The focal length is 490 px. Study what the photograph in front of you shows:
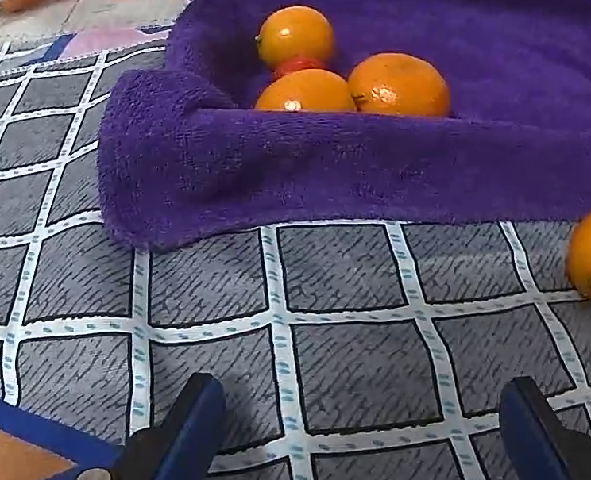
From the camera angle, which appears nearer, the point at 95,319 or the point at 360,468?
the point at 360,468

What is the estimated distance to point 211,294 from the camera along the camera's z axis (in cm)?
14.1

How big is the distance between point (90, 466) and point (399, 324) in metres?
0.093

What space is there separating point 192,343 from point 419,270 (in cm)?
7.3

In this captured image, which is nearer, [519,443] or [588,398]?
[519,443]

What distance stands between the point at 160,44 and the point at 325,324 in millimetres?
180

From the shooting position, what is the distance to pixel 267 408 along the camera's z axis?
4.62 inches

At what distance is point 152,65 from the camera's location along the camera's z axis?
8.61 inches

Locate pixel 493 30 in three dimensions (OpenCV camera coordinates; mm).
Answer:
(123, -137, 275)

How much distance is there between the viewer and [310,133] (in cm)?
14.3

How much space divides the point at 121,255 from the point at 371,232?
0.081 metres

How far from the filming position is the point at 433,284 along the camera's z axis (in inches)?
5.80

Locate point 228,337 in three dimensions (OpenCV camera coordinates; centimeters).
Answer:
(-1.9, 2.7, 13.2)

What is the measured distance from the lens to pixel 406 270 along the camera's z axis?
0.151 m

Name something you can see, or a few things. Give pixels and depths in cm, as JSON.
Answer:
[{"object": "soft quilted bedspread", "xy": [354, 381], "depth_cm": 12.4}, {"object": "purple towel", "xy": [451, 174], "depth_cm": 15.2}]

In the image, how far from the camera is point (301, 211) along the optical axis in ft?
0.522

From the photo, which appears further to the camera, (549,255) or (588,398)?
(549,255)

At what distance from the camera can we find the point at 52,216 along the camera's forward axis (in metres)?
0.156
